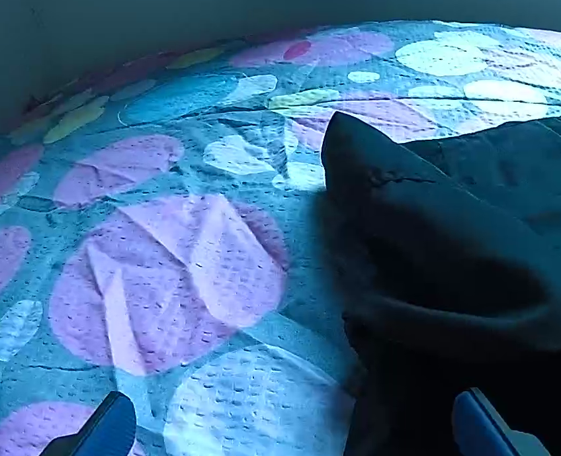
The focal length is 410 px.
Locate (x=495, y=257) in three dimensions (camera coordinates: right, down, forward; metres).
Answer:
(0.078, 0.009, 0.133)

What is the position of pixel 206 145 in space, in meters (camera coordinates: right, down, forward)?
(-0.069, -0.078, 0.372)

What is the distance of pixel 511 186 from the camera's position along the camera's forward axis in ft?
0.774

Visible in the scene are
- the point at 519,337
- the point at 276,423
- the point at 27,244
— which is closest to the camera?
the point at 519,337

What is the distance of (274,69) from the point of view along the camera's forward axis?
1.655ft

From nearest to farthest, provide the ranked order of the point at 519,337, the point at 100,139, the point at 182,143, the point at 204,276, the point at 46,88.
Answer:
the point at 519,337 → the point at 204,276 → the point at 182,143 → the point at 100,139 → the point at 46,88

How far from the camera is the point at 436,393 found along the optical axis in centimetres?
13.6

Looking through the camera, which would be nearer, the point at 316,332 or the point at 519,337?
the point at 519,337

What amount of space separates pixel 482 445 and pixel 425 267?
86 mm

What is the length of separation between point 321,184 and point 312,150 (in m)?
0.054

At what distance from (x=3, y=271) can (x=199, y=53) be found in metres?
0.520

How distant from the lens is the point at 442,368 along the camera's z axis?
0.139 meters

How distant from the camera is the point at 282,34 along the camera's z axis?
0.645 meters

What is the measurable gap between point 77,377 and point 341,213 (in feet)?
0.602

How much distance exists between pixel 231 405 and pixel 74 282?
0.150 metres

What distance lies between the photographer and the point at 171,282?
23.1cm

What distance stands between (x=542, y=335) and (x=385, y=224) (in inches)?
3.43

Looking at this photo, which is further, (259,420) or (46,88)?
(46,88)

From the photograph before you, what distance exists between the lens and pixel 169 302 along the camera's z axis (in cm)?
21.8

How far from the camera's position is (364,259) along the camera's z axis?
8.16 inches

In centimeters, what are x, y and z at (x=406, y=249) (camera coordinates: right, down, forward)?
(5.3, 0.8, 16.7)

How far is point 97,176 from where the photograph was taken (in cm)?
36.8

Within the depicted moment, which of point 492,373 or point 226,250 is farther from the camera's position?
point 226,250
